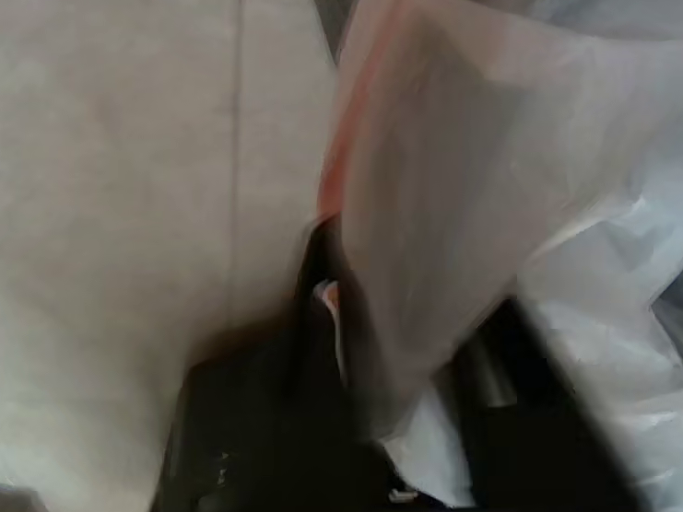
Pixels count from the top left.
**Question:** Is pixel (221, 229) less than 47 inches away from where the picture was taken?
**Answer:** Yes.

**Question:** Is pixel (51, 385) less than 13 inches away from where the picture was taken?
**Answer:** No.

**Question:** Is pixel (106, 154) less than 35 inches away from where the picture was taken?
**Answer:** Yes.

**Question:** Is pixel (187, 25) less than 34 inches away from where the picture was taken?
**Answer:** Yes.

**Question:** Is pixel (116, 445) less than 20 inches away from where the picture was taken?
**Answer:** No.

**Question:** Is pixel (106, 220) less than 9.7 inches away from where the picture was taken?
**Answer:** No.

